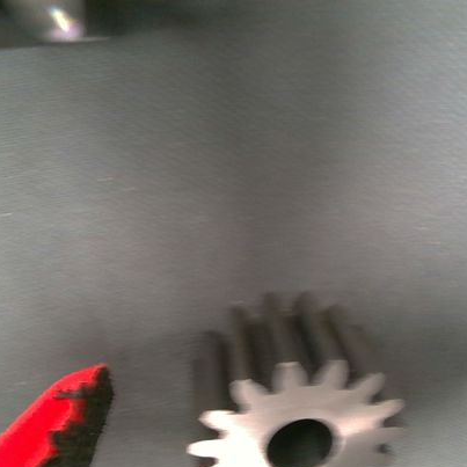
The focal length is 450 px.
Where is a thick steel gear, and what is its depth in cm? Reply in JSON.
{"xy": [292, 445], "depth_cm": 9.5}
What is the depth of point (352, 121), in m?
0.085
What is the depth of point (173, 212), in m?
0.088
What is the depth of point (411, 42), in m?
0.080
